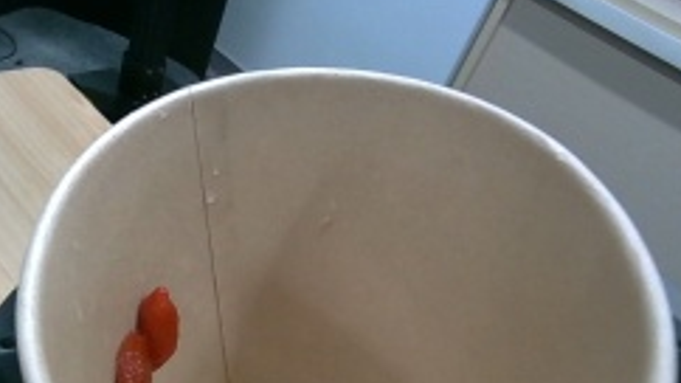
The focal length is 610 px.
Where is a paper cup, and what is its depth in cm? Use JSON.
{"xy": [389, 249], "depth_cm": 12.1}
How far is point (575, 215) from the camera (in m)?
0.082
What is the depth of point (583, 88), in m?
1.229
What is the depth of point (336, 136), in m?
0.108
